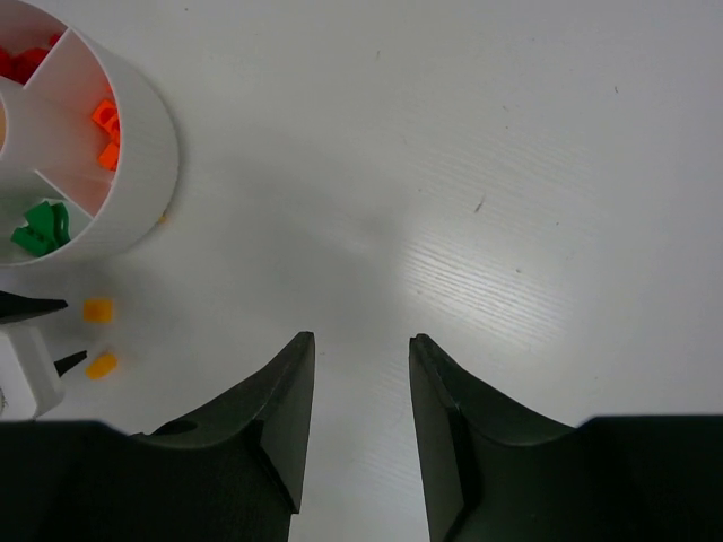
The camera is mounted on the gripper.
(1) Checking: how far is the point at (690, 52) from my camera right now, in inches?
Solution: about 12.6 in
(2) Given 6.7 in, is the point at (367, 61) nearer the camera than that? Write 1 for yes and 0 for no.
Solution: 0
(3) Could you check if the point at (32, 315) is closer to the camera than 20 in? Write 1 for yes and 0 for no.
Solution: 1
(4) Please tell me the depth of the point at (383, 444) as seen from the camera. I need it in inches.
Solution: about 13.8 in
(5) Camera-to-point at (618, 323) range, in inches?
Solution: about 13.3 in
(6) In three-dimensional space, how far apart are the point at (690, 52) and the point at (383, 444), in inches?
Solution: about 14.6 in
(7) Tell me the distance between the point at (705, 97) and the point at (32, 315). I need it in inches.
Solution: about 19.5 in
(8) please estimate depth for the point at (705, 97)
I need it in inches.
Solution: about 12.7 in
